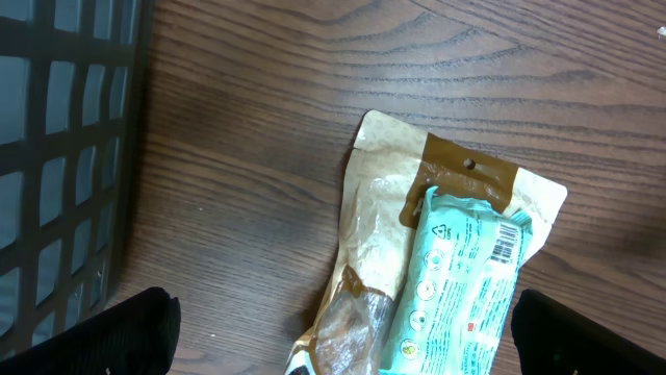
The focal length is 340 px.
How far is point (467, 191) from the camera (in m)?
0.217
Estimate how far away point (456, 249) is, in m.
0.199
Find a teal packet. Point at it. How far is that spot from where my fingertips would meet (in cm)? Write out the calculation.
Where the fingertips would meet: at (331, 308), depth ≈ 9.5 cm
Teal packet: at (472, 241), depth ≈ 20.1 cm
Ahead = object depth − fingertip depth = 20.1 − 9.5 = 10.6 cm
Right of the fingertips ≈ 8.3 cm
Down from the fingertips ≈ -0.2 cm
Total distance = √(ahead² + right² + down²) = √(10.6² + 8.3² + (-0.2)²) = 13.5 cm
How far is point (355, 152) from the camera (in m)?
0.227
